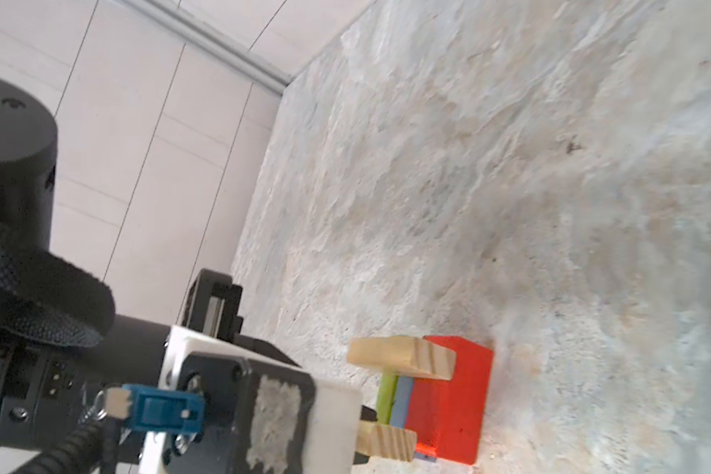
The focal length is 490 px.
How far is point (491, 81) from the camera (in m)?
0.35
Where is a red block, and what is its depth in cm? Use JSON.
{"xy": [448, 404], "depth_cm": 25.6}
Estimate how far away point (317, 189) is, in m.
0.57
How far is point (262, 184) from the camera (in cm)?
77.9
